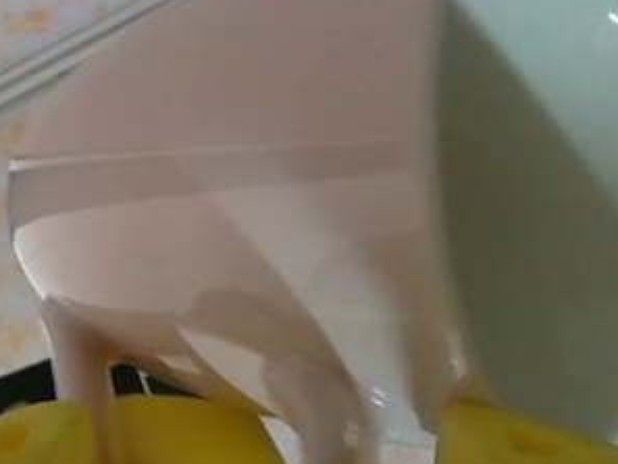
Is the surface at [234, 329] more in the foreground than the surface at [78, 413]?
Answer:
No
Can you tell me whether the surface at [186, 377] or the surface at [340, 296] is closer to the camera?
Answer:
The surface at [340, 296], it seems.
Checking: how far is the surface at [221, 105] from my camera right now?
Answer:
The surface at [221, 105] sits about 10.3 cm away.
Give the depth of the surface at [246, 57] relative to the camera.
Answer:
Its depth is about 10.3 cm.
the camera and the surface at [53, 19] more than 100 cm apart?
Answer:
No
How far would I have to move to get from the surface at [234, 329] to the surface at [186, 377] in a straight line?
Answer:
About 2.1 cm.
